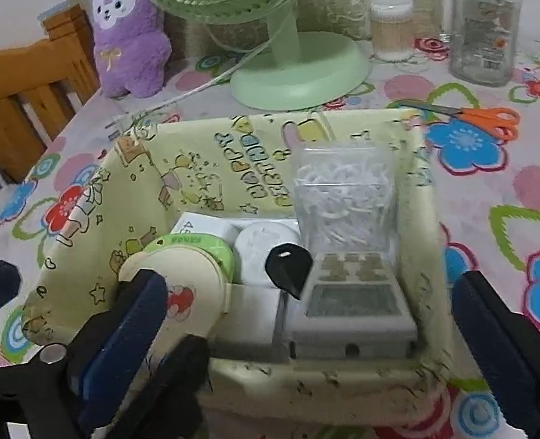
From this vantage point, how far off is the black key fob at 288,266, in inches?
The camera is 8.9 inches from the black key fob at 288,266.
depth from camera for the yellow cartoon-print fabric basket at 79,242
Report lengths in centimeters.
Approximately 20.1 centimeters.
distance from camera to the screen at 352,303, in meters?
It's 0.143 meters away.
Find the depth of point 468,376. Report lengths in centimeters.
The camera is 18.4 centimeters from point 468,376.
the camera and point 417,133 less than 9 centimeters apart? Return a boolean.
false
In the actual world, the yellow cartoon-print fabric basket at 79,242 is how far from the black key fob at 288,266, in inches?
~4.9 inches
